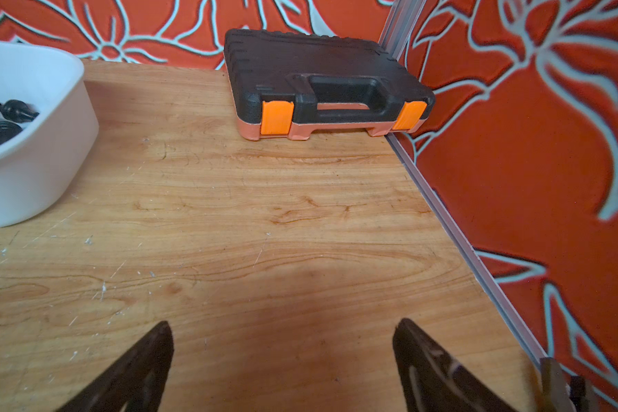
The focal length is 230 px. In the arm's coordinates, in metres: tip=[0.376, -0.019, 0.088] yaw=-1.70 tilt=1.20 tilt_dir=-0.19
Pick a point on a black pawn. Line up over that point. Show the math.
Black pawn: pixel (15, 111)
Where the gripper would land: (268, 366)
Error right in the image ≈ -0.270 m
Error up in the image ≈ 0.190 m
Image right, in the arm's axes = (cos(yaw), sin(yaw)) = (cos(-1.70), sin(-1.70)) = (-0.129, -0.992)
Image up, in the arm's axes = (-sin(yaw), cos(yaw)) = (0.992, -0.129)
Move = error right * image right + error up * image up = -0.270 * (-0.129, -0.992) + 0.190 * (0.992, -0.129) = (0.223, 0.243) m
New position = tip + move = (0.376, -0.019) + (0.223, 0.243) = (0.599, 0.224) m
Length of the move = sqrt(0.223^2 + 0.243^2) = 0.330 m
Lined up before the move (within 0.02 m)? 0.330 >= 0.02, so no
